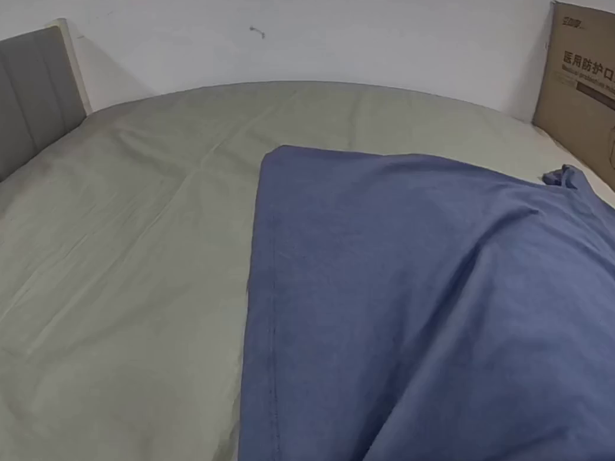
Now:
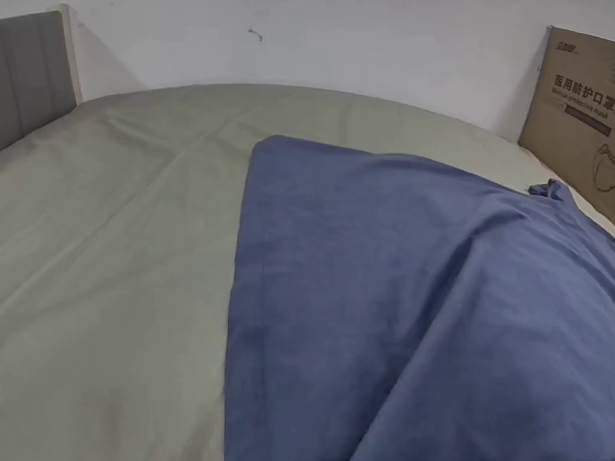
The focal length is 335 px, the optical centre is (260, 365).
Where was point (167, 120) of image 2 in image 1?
[177, 132]
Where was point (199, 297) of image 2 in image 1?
[216, 327]
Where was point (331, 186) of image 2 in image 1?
[340, 198]
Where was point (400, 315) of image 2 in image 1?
[405, 334]
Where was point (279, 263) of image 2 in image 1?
[290, 287]
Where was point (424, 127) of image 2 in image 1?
[435, 118]
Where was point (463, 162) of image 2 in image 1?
[475, 154]
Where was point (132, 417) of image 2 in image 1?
[162, 444]
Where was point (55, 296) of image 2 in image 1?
[84, 329]
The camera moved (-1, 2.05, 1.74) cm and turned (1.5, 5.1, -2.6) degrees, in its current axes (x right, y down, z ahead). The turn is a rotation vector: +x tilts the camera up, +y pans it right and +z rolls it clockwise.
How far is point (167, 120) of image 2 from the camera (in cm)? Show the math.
In image 1: (177, 132)
Lens distortion: too large to triangulate
Depth ≈ 47.2 cm
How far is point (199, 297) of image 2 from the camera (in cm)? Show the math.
In image 1: (216, 327)
Lens distortion: small
Without the rotation = (216, 327) rotated by (-1.5, -5.1, 2.6) degrees = (187, 333)
Disparity in y = 333 − 297 = 36 px
Pixels from centre = 333 − 365 = -32 px
Depth = (focal length × move down − pixels from centre × move ahead) ÷ disparity = (335 × 2.05 − (-32) × 1.74) ÷ 36 = (686.75 − (-55.68)) ÷ 36 = 742.43 ÷ 36 = 20.6 cm
